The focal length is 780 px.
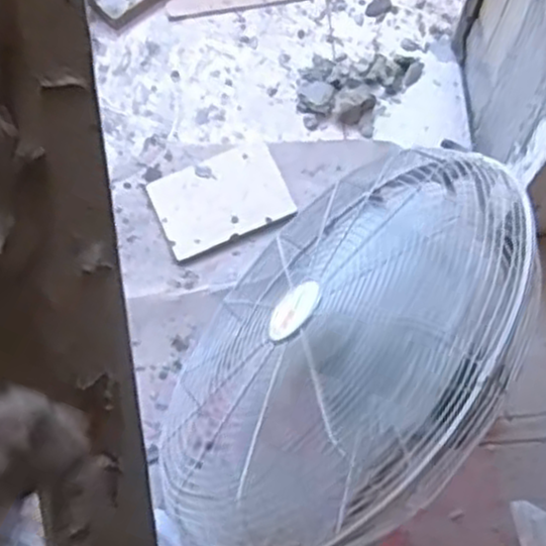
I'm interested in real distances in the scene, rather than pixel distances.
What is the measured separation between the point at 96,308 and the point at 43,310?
3.8 centimetres

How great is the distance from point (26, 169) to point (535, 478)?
2.516ft

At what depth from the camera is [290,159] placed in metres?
1.157

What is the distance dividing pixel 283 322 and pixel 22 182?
0.322 meters

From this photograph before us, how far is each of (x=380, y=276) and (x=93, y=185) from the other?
0.417 metres

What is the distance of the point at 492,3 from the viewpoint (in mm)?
1059

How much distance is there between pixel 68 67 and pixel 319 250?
51.7 cm

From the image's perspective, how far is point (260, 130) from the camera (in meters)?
1.177

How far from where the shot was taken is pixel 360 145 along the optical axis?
1.151 meters

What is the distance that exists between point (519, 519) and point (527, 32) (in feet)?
1.969

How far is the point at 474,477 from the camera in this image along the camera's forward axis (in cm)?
102.3

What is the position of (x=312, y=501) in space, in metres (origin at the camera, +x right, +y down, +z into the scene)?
(0.048, 0.268, 0.951)

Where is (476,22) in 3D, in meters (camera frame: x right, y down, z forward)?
(0.299, -0.367, 1.106)

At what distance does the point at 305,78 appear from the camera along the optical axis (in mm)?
1195

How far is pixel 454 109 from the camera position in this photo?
1.184m

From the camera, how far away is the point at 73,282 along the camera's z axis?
1.889ft

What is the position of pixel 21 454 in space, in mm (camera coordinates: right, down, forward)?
(-131, 94, 423)

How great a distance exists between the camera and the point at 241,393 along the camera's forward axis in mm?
1052
